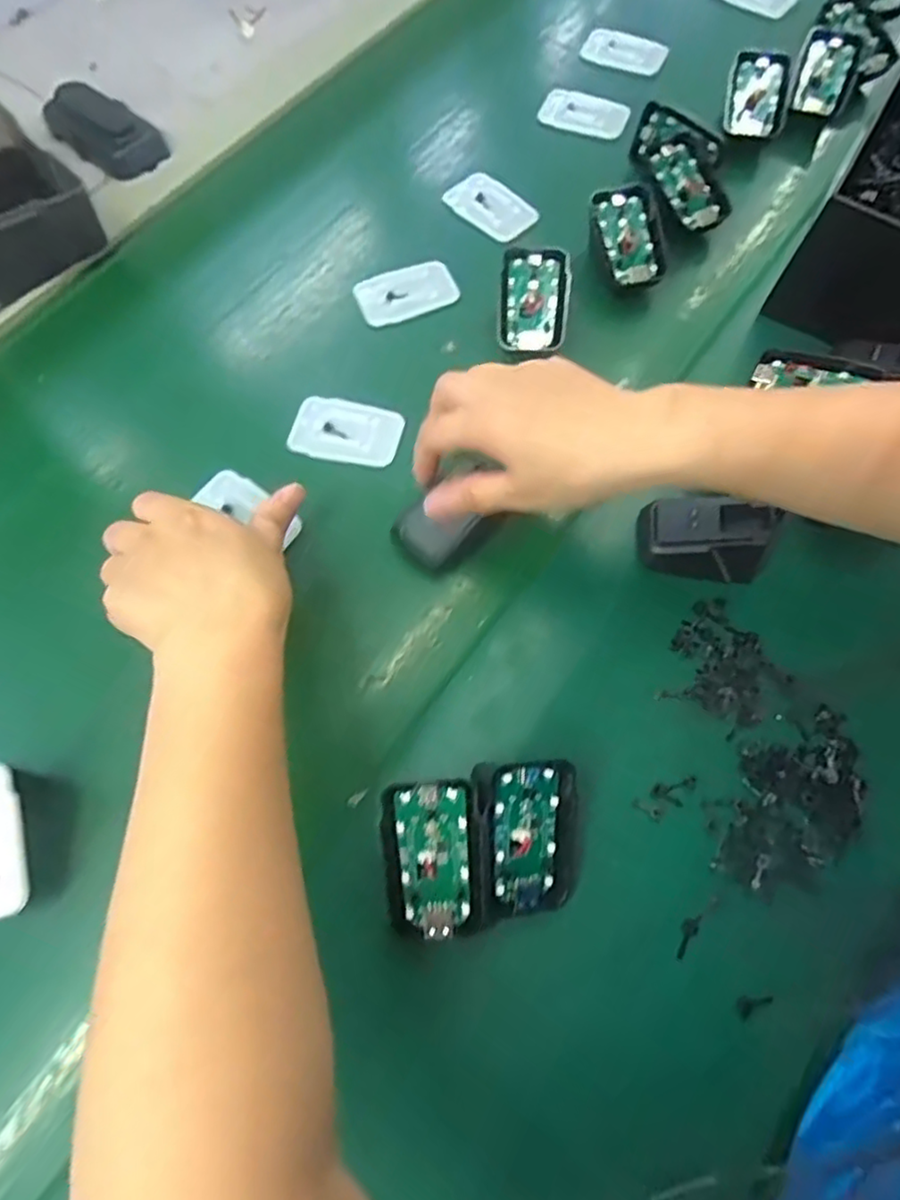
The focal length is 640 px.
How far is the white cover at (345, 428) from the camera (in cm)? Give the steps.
Opposite edges: (293, 421), (399, 444)
Real span ≈ 7.0 cm
Span in the image = √((399 - 293)² + (444 - 421)²) = 108 px
Depth = focal length · real span / span in the image = 640 · 7.0 / 108 = 41.5 cm
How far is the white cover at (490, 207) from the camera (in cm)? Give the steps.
Opposite edges: (458, 183), (523, 233)
Real span ≈ 6.3 cm
Span in the image = √((523 - 458)² + (233 - 183)²) = 82 px
Depth = focal length · real span / span in the image = 640 · 6.3 / 82 = 49.2 cm
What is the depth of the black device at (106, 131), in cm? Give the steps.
Opposite edges: (52, 93), (156, 168)
Real span ≈ 10.1 cm
Span in the image = √((156 - 52)² + (168 - 93)²) = 128 px
Depth = focal length · real span / span in the image = 640 · 10.1 / 128 = 50.5 cm
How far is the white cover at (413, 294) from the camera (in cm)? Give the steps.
Opposite edges: (359, 309), (452, 277)
Real span ≈ 7.0 cm
Span in the image = √((452 - 359)² + (309 - 277)²) = 98 px
Depth = focal length · real span / span in the image = 640 · 7.0 / 98 = 45.7 cm
